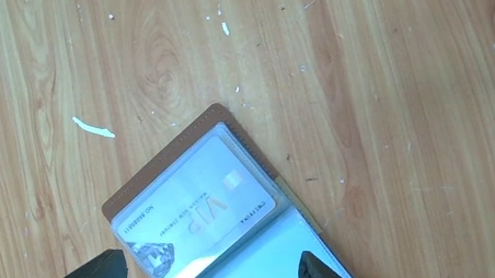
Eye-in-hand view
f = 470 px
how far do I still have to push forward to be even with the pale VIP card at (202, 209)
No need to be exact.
About 9 cm, forward only.

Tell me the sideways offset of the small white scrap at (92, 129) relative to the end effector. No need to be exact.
Around 8 cm to the left.

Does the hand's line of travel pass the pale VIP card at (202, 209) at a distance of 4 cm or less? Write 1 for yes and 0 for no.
0

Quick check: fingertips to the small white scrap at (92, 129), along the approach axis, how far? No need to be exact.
15 cm along the approach axis.

